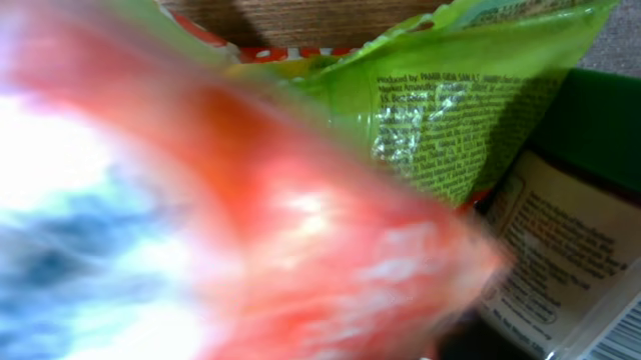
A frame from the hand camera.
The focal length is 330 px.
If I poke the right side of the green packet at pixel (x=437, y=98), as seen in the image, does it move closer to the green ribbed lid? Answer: No.
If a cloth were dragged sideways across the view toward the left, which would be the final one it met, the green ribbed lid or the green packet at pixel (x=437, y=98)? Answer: The green packet.
